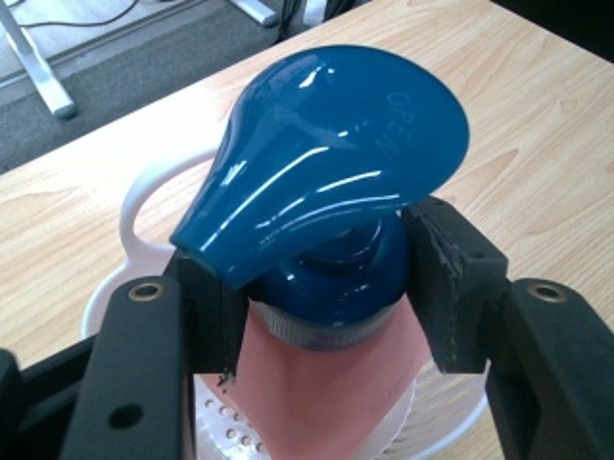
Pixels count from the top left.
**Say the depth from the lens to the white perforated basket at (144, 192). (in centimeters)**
Looks like 12.6 centimeters.

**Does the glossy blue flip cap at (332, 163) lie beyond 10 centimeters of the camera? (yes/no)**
no

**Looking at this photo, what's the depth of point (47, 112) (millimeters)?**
It's about 1266 millimeters away.

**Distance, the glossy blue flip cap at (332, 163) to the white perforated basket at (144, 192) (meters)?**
0.081 meters

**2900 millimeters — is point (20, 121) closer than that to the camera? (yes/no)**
yes

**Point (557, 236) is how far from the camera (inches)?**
About 10.6 inches.

